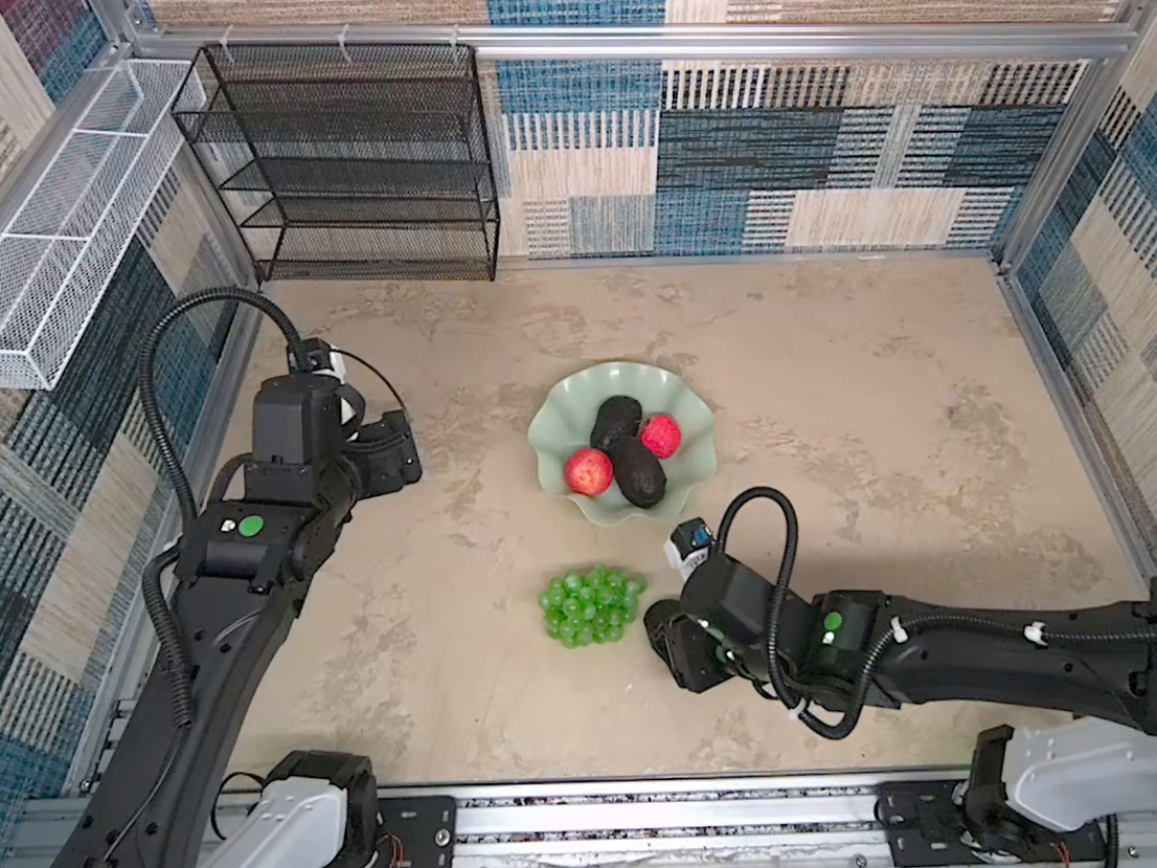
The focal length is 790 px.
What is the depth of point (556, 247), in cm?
125.3
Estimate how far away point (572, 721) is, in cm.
81.7
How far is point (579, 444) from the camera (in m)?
1.01
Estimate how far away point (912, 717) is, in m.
0.82
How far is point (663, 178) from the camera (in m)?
1.16
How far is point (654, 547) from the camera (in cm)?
93.8
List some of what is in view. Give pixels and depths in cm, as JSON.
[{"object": "black wire shelf rack", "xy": [370, 159], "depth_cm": 112.3}]
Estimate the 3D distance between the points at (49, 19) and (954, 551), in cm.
115.9
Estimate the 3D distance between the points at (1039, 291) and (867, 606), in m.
0.81
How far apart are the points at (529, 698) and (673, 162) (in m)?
0.72
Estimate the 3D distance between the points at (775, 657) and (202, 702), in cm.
42.0
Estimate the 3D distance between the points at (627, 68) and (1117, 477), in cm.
82.9
